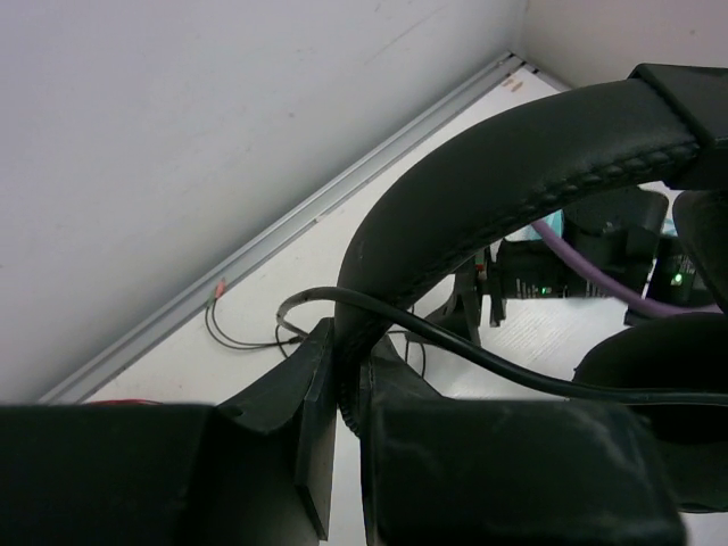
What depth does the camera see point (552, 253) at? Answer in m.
around 0.388 m
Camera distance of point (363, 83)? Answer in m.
around 0.670 m
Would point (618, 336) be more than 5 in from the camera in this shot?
yes
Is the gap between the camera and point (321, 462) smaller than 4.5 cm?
no
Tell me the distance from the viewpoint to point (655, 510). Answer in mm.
around 30 mm
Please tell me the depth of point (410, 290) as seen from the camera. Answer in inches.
around 3.7 in
